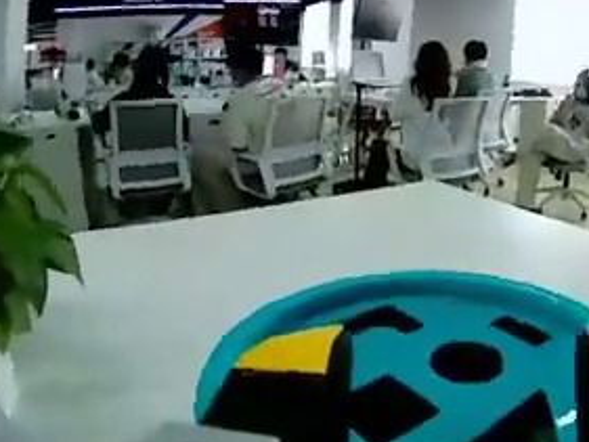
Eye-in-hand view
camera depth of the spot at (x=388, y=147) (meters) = 2.9
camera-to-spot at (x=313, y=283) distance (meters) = 0.7
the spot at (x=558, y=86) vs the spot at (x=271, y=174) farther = spot at (x=558, y=86)
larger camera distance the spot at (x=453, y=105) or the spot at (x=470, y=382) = spot at (x=453, y=105)
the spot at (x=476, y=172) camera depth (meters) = 2.5
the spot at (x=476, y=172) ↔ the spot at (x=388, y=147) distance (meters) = 0.6
